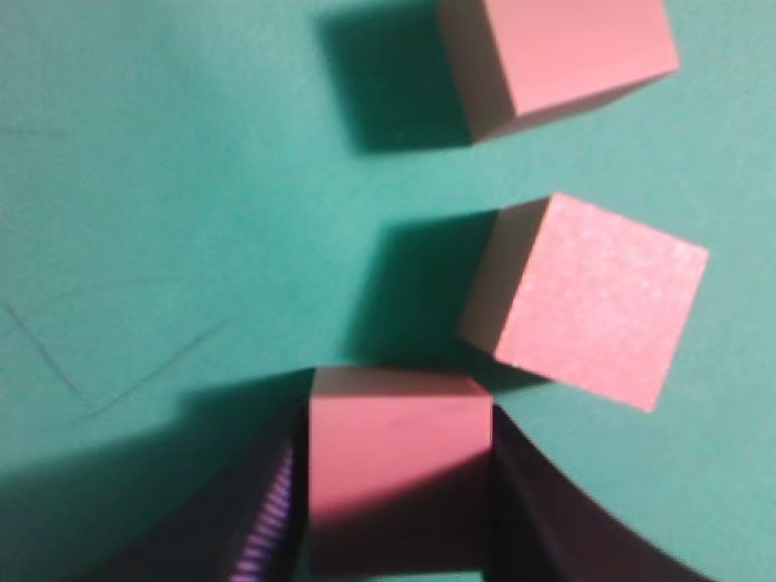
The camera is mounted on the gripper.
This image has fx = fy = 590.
Q: Suppose the sharp-edged matte cube seen at (583, 291) gets nudged to the right in the picture; would it end up more centred?
A: no
Q: If the picture loses rows of pixels from its bottom, does the pink cube seen at (531, 61) outlast the sharp-edged matte cube seen at (583, 291)?
A: yes
Q: Is there more horizontal room between the sharp-edged matte cube seen at (583, 291) and the right edge of the photo than between it and the left edge?
A: no
